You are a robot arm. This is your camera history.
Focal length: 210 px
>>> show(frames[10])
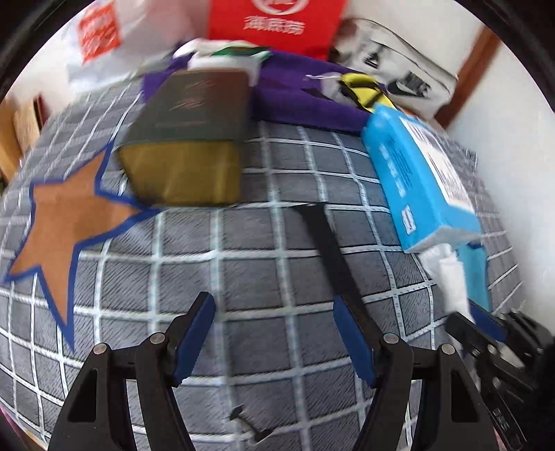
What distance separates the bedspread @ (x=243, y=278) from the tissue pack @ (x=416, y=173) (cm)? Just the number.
16.0

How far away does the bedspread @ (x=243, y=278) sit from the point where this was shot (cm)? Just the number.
13.2

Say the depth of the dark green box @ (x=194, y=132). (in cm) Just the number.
9.7

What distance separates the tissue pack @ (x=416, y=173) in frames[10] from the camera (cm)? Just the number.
14.3

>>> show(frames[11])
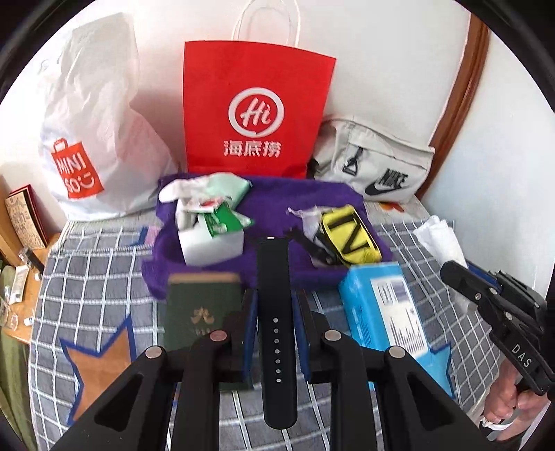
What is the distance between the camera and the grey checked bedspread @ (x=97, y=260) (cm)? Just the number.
24.6

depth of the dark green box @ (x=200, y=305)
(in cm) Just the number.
18.8

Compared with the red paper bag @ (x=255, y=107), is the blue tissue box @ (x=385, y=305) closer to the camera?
yes

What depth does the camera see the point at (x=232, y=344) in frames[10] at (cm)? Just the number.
11.1

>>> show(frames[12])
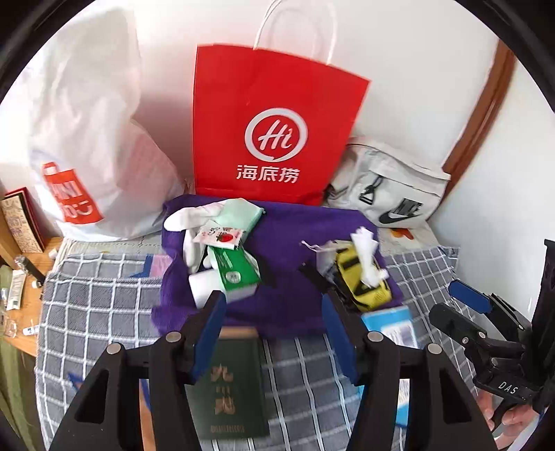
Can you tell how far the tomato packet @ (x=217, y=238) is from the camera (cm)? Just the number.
27.2

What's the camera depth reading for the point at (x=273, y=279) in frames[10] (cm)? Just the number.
13.5

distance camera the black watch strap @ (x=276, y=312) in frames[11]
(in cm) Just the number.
12.0

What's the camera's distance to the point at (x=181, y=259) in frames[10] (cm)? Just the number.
12.9

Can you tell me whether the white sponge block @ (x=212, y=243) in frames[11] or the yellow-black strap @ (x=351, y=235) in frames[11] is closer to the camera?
white sponge block

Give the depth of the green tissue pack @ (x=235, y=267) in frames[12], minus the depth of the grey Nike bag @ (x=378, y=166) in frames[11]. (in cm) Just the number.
-15.2

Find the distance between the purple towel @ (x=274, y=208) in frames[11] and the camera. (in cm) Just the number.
37.3

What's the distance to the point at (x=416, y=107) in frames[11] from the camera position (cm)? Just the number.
42.2

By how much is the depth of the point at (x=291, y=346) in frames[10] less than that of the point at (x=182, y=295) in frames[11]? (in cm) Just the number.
7.3

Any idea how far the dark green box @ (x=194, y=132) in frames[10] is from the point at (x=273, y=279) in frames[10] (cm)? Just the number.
10.0

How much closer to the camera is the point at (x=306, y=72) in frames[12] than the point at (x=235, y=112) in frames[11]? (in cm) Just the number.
8.3

